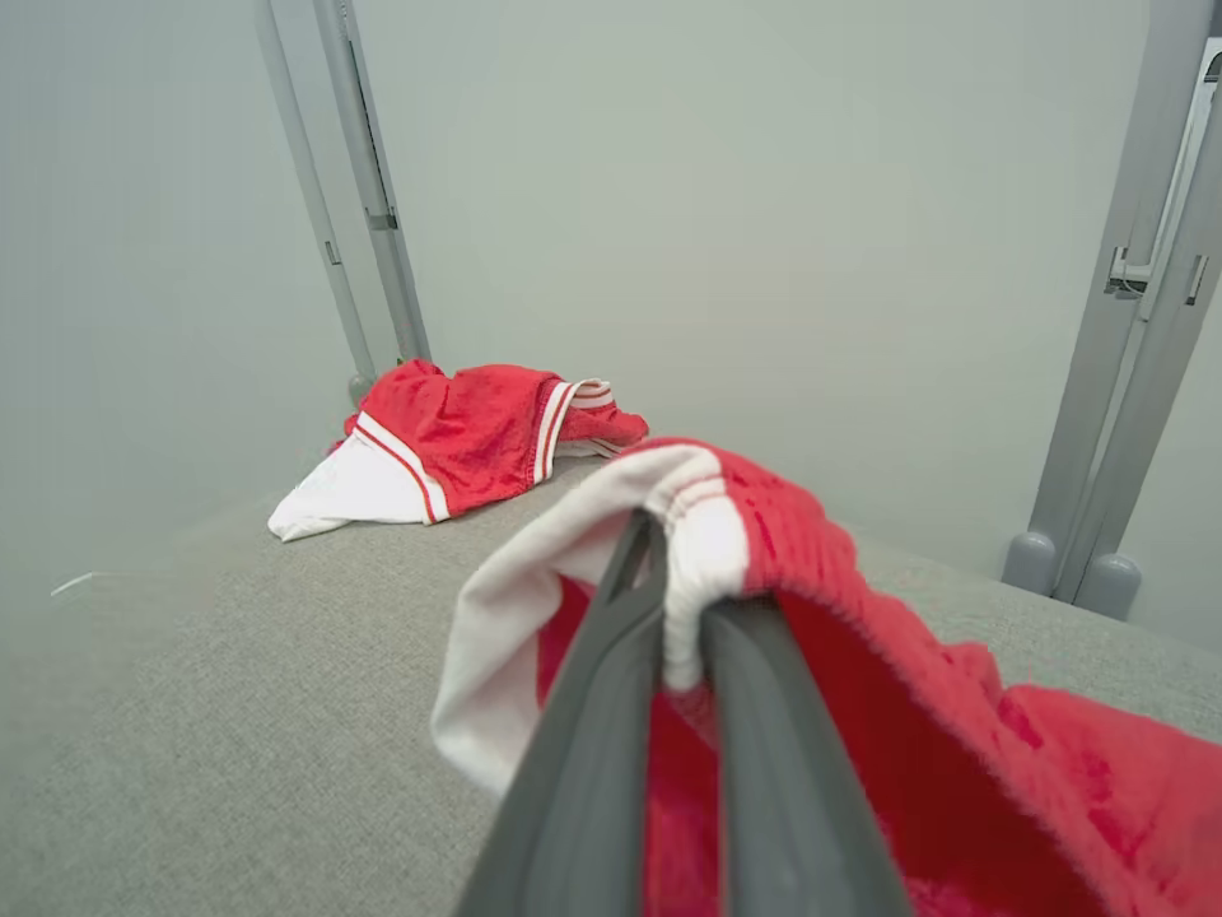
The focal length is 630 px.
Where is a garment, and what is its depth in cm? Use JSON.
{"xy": [455, 441], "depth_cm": 45.2}
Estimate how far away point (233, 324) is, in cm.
88.4
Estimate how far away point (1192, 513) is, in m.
0.507
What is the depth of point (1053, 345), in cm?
52.2
